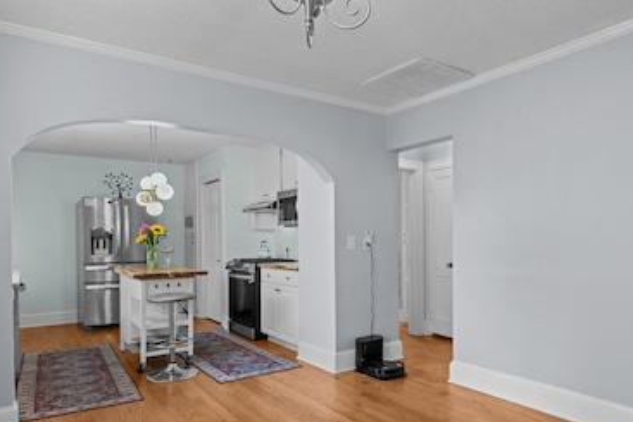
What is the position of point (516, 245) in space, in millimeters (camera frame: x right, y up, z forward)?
(1552, -270, 3399)

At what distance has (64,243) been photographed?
302 inches

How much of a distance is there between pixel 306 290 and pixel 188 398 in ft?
5.18

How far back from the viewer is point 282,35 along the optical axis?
10.4 ft

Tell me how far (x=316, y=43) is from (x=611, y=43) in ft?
6.31

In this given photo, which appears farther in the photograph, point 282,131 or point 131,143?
point 131,143

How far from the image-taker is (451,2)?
2.67m

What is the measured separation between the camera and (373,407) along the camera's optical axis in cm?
332

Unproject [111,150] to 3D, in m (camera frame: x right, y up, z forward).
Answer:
(-2.99, 0.85, 7.37)

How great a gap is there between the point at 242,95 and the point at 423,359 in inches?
125

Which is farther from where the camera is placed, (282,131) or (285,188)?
(285,188)

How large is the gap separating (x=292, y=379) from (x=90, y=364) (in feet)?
7.22

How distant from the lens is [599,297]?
2.83m

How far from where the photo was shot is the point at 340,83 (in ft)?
13.3

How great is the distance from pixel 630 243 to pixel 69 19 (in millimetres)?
3688

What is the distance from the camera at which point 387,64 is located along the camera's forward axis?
3598 mm

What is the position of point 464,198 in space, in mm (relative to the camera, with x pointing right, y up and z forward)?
(1287, 95, 3870)

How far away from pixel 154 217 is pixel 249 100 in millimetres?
4581

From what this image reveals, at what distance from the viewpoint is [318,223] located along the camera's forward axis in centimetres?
465

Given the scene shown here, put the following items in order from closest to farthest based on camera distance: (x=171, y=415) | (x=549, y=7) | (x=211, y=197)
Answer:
(x=549, y=7), (x=171, y=415), (x=211, y=197)

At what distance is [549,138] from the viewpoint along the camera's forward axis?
3.22m

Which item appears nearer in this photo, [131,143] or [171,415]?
[171,415]

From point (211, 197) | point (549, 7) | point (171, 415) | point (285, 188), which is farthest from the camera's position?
point (211, 197)
